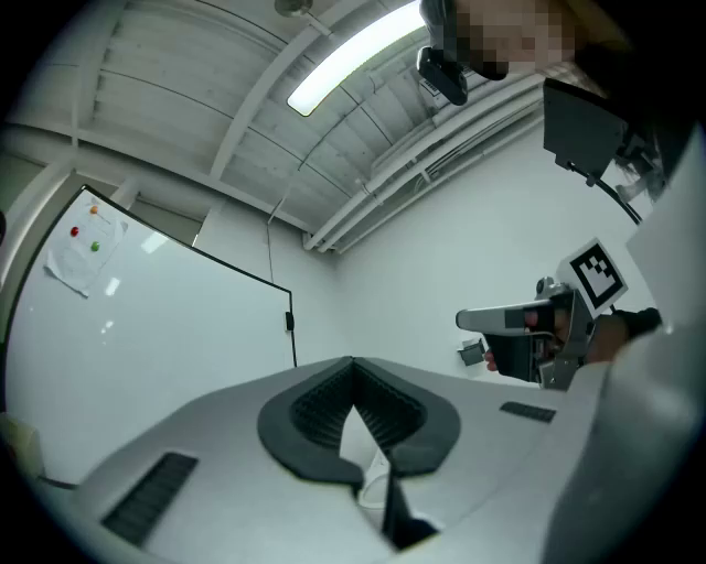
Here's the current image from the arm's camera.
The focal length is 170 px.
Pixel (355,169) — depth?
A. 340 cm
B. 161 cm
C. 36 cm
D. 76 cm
B
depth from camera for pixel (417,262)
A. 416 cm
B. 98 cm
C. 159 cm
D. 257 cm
C
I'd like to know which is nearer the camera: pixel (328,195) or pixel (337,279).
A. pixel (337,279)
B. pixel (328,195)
B
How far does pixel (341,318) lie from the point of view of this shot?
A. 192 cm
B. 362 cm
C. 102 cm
A
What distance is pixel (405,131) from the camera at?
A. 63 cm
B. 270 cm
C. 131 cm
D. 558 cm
C
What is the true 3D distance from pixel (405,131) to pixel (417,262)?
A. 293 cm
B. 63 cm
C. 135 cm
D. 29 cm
C
